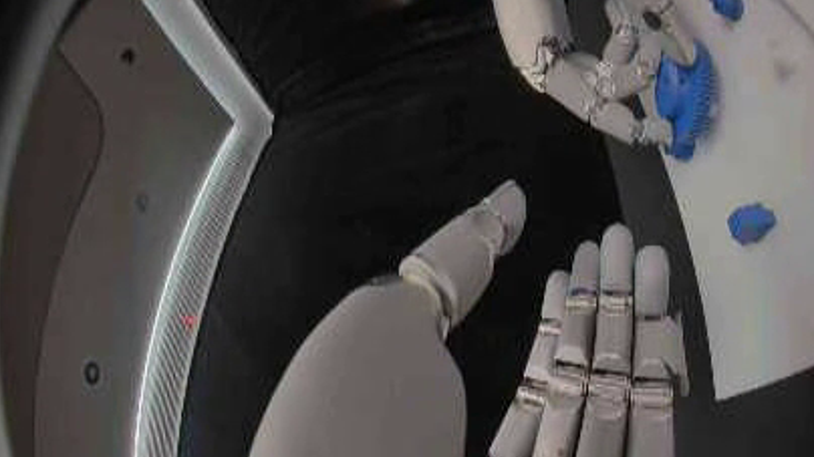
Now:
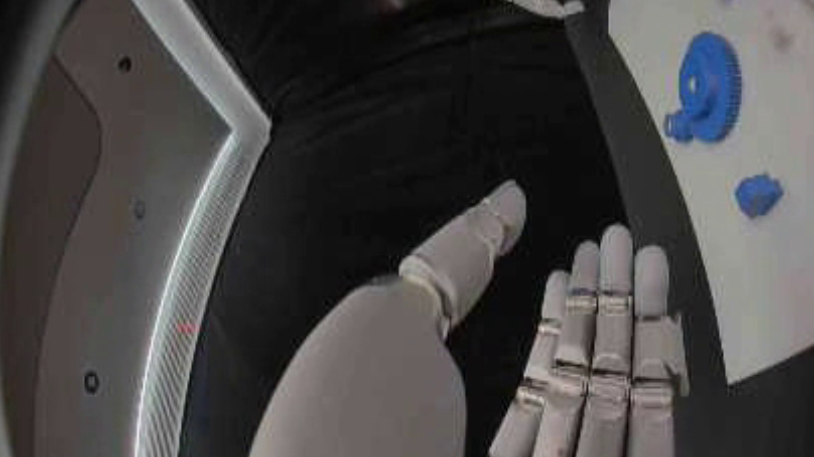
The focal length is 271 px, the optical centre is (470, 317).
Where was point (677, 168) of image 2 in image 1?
[676, 186]
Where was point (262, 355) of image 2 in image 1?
[263, 352]
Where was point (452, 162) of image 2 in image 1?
[453, 162]
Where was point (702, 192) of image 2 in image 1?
[697, 214]
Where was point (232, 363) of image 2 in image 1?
[232, 359]
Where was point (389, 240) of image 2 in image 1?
[389, 240]
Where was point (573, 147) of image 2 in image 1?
[573, 150]
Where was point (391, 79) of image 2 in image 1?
[393, 76]
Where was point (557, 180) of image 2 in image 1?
[557, 182]
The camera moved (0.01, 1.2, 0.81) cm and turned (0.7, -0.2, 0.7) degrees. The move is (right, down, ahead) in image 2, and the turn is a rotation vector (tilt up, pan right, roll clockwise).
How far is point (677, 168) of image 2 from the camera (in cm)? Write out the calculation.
Match in image 1: (676, 186)
Lens distortion: too large to triangulate
Estimated depth ≈ 18.6 cm
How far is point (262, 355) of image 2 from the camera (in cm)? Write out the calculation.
Match in image 1: (263, 352)
Lens distortion: too large to triangulate
Estimated depth ≈ 91.8 cm
